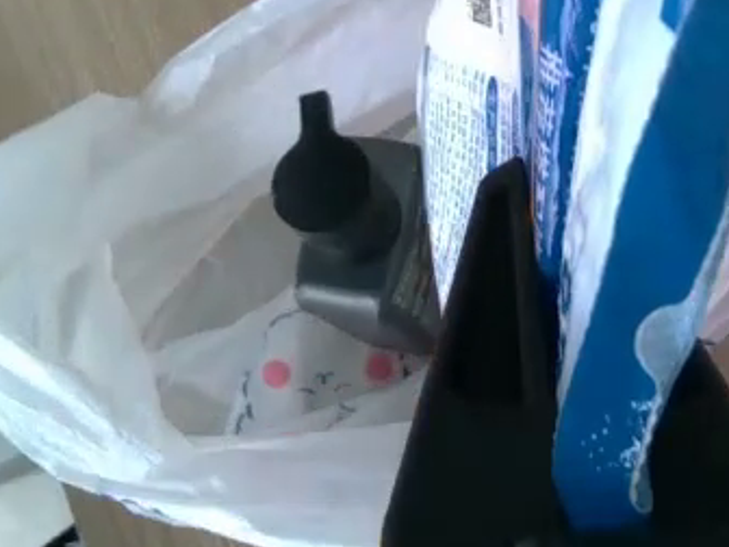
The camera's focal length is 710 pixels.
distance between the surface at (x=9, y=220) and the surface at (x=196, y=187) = 72 mm
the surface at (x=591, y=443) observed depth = 65 mm
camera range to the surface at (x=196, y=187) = 331 mm
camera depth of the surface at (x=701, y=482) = 69 mm
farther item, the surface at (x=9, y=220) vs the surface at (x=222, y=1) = the surface at (x=222, y=1)
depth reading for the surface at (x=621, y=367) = 60 mm
